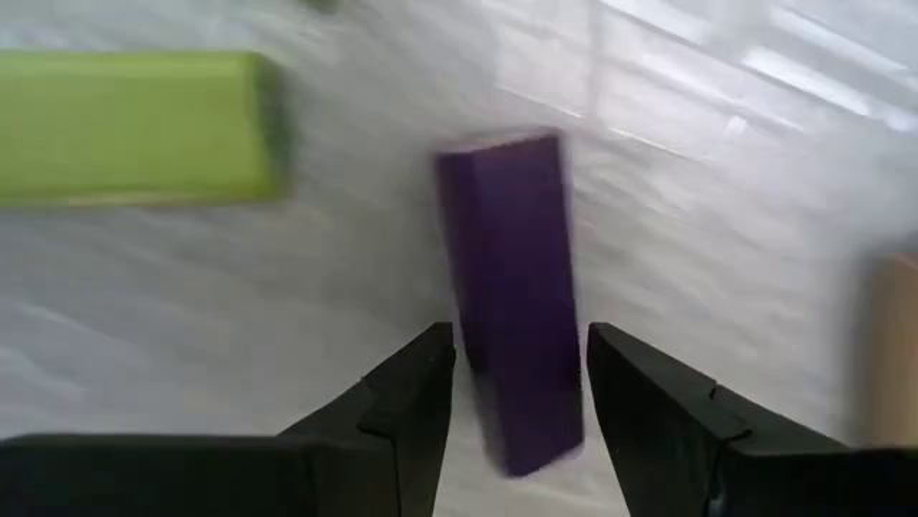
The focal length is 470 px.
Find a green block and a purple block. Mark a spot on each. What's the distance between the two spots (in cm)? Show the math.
Green block: pixel (136, 128), depth ~ 7.4 cm
Purple block: pixel (518, 331), depth ~ 9.5 cm
Difference across the image ~ 7.3 cm
Depth difference = 9.5 - 7.4 = 2.1 cm
Total distance = sqrt(difference across the image**2 + depth difference**2) = sqrt(7.3**2 + 2.1**2) = 7.6 cm
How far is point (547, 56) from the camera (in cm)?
9.3
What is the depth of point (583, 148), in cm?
10.1
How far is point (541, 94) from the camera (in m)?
0.095
